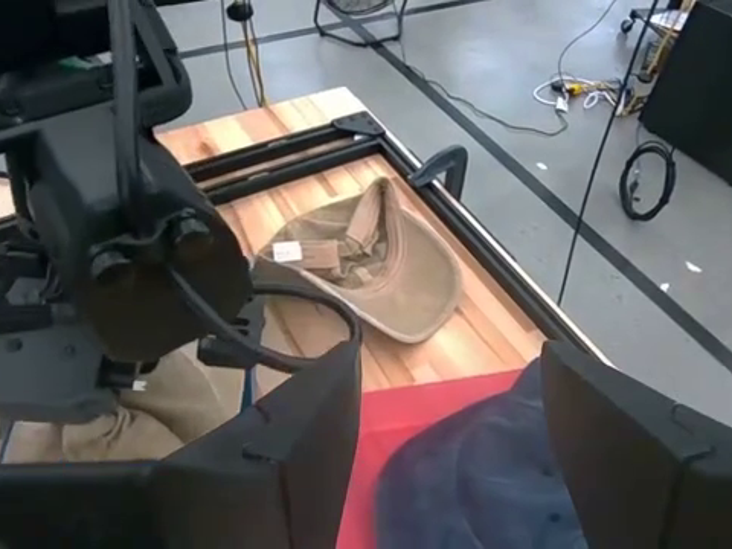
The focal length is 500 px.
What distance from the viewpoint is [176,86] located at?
0.655 feet

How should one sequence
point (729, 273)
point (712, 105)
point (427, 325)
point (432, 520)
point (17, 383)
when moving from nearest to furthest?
point (17, 383)
point (432, 520)
point (427, 325)
point (729, 273)
point (712, 105)

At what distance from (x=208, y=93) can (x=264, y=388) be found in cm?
224.5

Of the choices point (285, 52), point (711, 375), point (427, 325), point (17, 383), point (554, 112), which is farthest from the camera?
point (285, 52)

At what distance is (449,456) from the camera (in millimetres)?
407

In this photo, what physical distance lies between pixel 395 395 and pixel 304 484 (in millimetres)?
379

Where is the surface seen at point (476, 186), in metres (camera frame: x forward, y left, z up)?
(2.051, -0.469, 0.368)

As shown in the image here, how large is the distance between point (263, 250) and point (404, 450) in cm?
25.1

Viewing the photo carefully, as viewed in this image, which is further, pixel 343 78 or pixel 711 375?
pixel 343 78

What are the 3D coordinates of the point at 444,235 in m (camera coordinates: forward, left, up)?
(0.638, -0.103, 0.050)

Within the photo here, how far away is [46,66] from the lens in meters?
0.191

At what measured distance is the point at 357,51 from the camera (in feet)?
9.052

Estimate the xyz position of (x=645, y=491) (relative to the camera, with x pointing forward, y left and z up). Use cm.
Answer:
(6.5, -3.9, -3.0)

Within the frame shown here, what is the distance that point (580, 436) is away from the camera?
0.084 metres

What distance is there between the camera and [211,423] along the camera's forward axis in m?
0.395

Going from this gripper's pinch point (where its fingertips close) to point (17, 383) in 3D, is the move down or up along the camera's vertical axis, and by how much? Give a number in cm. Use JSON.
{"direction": "down", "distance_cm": 2.7}

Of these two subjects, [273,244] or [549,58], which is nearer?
[273,244]

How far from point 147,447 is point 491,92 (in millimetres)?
2558

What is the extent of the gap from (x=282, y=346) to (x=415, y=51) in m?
2.647

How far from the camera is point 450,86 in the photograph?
2.557 m

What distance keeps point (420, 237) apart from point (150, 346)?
42.4 centimetres

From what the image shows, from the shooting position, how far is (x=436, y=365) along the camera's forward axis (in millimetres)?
516

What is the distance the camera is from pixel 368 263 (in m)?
0.595

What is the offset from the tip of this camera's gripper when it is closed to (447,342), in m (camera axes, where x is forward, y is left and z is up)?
(0.427, -0.070, -0.055)

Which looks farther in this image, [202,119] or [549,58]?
[549,58]

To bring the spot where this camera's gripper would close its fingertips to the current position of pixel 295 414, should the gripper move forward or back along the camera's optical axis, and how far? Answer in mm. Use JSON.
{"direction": "back", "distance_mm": 37}

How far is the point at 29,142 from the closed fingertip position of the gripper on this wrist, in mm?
170
